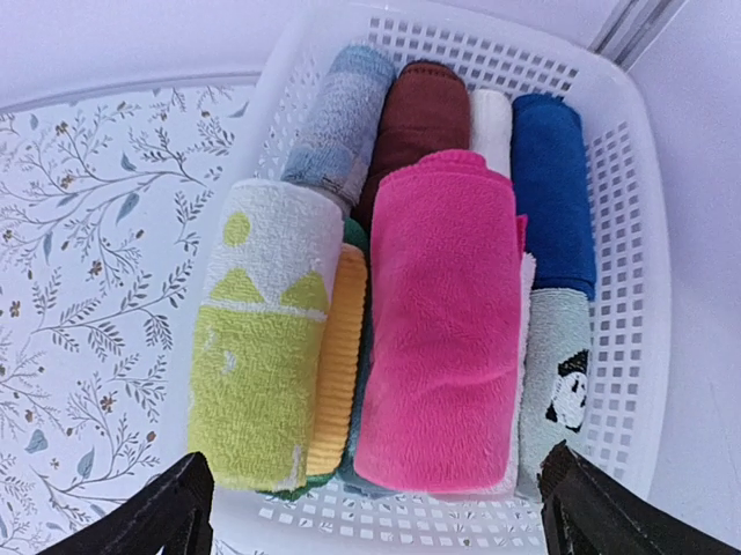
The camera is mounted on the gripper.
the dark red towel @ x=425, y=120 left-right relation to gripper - Right
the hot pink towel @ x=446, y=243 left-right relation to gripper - Right
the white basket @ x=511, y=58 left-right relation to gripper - Right
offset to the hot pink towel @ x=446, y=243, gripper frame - 1.3 inches to the right, 1.0 inches up, 3.9 inches forward
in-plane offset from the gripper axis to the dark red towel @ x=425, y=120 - 1.4 inches to the right, 2.9 inches up
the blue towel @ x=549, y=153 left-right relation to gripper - Right
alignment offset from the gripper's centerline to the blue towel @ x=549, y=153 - 5.0 inches to the right, 2.3 inches up
